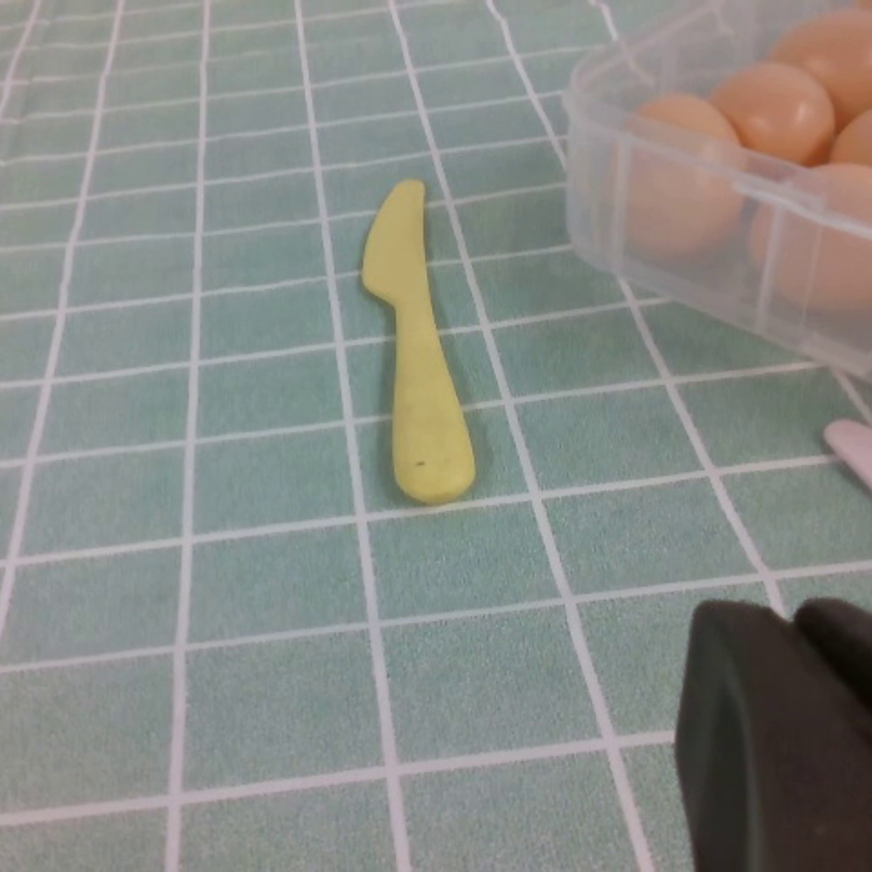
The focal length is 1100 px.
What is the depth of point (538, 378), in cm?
34.6
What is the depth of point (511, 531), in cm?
29.8
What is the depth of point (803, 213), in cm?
29.8
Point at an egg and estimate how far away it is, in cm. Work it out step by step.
Position in the image: (778, 108)
Edge pixels: (717, 89), (834, 128)
Apparent span = sqrt((834 - 717)^2 + (128 - 89)^2) = 123 px
Real span ≈ 3.9 cm
Depth = focal length * real span / apparent span = 1100 * 3.9 / 123 = 34.9 cm
